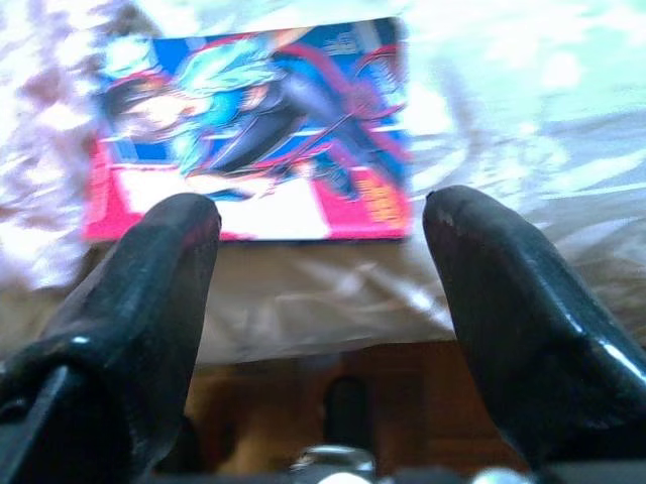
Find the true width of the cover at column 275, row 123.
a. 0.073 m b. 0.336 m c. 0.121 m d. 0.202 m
d
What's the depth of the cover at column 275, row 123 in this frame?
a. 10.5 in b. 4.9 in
a
